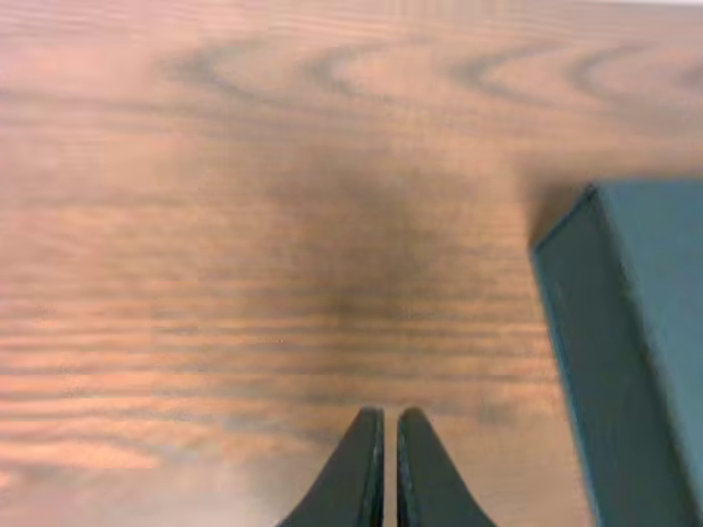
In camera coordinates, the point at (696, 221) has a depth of 0.216 m.
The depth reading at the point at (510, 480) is 0.240 m.
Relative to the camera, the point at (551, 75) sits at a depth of 0.364 m.
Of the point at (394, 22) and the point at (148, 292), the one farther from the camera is the point at (394, 22).
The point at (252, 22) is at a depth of 0.357 m.
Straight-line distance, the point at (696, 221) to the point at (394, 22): 0.265 m.
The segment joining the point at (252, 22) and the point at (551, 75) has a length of 0.233 m.
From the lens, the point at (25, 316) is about 0.256 m away.
